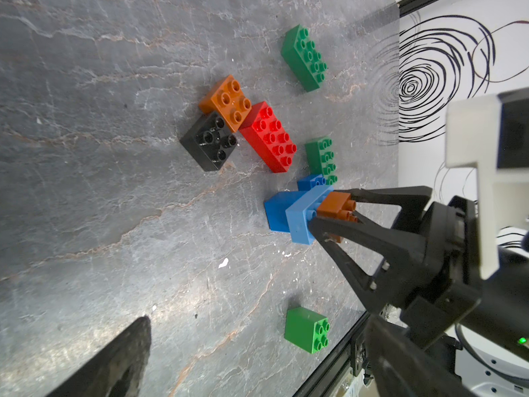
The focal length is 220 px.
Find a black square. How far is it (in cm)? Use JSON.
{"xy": [208, 141], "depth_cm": 16.8}
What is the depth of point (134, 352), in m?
0.082
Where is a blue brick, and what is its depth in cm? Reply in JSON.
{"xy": [300, 213], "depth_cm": 19.7}
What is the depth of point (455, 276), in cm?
12.4
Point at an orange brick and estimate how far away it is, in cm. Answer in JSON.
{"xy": [224, 99], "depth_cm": 17.9}
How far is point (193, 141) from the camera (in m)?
0.163
